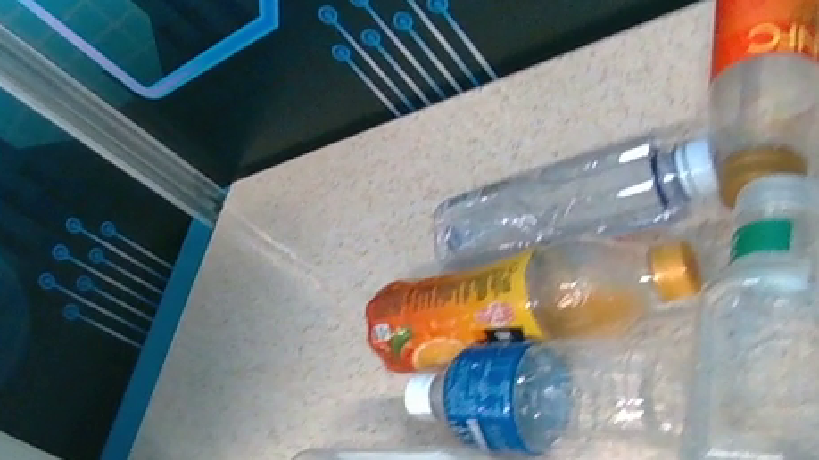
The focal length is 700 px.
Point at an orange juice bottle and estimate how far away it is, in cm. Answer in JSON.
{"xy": [586, 287], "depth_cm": 38.9}
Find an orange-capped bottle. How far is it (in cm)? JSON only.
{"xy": [771, 0], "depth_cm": 38.5}
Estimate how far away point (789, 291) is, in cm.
31.2
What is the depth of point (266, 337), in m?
0.66
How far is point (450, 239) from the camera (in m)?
0.49
